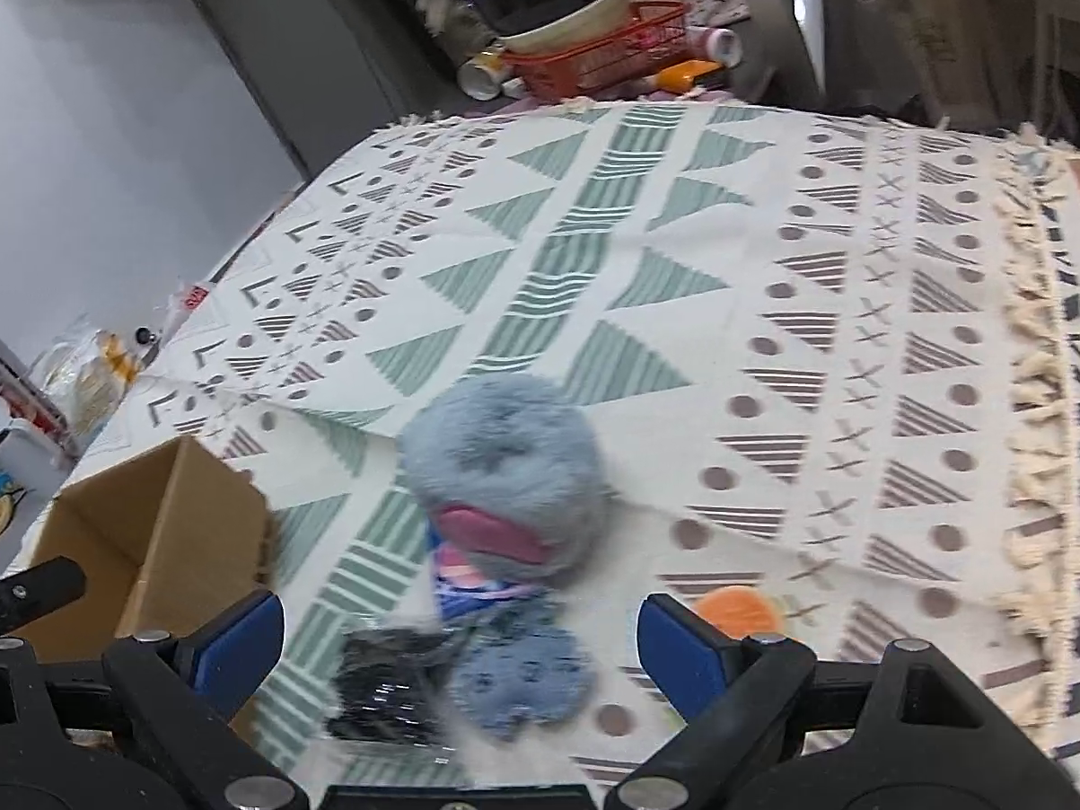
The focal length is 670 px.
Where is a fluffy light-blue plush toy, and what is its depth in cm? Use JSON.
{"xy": [501, 457], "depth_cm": 28.8}
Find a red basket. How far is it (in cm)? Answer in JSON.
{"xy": [651, 43], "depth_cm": 59.6}
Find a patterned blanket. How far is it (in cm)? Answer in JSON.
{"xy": [795, 323], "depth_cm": 35.5}
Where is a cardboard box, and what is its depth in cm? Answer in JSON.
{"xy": [167, 530], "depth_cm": 33.5}
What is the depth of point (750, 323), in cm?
36.6
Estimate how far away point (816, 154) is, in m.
0.424
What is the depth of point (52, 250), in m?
1.276
